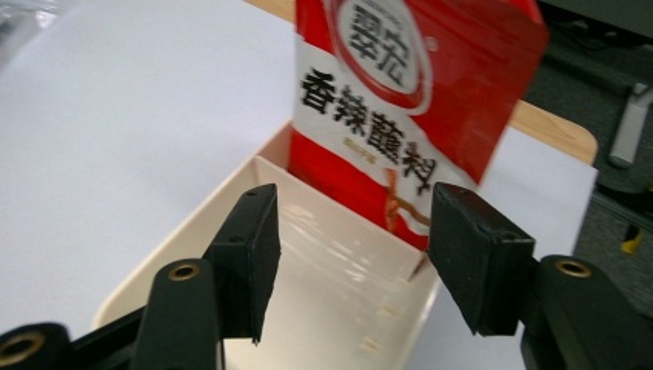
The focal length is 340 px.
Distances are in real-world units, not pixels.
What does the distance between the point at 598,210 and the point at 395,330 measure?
124.5 cm

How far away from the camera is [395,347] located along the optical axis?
0.213 meters

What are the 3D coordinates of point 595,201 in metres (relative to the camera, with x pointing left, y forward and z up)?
(-0.913, 1.127, -0.055)

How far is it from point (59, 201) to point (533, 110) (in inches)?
19.12

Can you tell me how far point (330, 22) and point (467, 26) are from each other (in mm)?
92

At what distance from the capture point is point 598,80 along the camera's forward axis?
1466 millimetres

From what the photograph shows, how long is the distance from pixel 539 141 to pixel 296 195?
0.867 feet

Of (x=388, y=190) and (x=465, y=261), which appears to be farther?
(x=388, y=190)

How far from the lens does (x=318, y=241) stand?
25.6cm

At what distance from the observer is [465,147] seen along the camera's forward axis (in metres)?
0.140

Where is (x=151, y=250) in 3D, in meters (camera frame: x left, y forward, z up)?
(0.131, 0.251, -0.049)

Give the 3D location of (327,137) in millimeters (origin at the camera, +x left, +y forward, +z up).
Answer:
(-1, 226, 32)

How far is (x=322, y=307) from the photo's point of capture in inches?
9.12

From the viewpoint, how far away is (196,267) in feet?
0.221

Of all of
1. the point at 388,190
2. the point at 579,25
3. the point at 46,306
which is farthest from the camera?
the point at 579,25

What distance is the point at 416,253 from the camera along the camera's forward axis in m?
0.197

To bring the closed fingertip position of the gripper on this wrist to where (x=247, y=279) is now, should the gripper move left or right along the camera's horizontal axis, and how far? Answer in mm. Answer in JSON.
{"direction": "left", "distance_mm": 25}

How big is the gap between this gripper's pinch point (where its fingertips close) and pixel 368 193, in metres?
0.108

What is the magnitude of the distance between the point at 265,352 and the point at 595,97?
173.6cm

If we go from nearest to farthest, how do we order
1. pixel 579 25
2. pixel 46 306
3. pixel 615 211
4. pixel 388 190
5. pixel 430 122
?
pixel 430 122 < pixel 388 190 < pixel 46 306 < pixel 615 211 < pixel 579 25

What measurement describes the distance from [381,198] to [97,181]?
24.0 cm

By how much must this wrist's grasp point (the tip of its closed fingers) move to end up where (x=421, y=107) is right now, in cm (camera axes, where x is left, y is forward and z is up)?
(-3.5, 4.1, 4.2)

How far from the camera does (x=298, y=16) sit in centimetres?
20.1

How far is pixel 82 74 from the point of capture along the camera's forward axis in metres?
0.354

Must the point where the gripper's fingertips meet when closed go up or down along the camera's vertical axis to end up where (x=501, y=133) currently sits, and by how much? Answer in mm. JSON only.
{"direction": "up", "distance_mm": 25}

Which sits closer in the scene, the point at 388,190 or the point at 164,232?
the point at 388,190
